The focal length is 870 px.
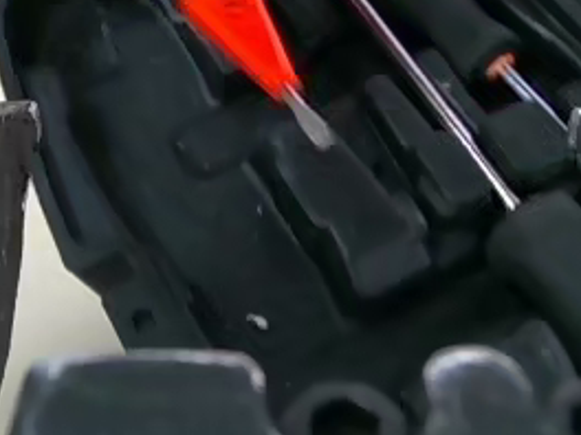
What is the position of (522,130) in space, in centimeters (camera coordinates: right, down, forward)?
(5.6, -2.2, 21.3)

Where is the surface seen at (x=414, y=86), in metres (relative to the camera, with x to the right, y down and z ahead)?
(0.032, -0.035, 0.227)

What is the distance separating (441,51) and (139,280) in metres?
0.100

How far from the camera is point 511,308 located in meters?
0.202

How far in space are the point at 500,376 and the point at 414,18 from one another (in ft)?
0.640

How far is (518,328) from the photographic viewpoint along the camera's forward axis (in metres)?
0.194

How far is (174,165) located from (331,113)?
0.043 meters

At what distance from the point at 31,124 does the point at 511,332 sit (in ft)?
0.421

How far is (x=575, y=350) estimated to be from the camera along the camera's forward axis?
19.0 cm

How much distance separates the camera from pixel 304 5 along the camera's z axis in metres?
0.245

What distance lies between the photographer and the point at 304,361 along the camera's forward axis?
0.200m

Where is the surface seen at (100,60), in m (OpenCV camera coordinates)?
(-0.055, -0.045, 0.246)

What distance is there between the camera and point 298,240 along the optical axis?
0.711ft

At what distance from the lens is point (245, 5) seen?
0.195 metres

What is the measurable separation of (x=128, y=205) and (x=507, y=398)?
177 mm

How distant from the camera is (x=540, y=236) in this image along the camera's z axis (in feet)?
0.655

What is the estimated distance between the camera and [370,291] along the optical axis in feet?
0.658
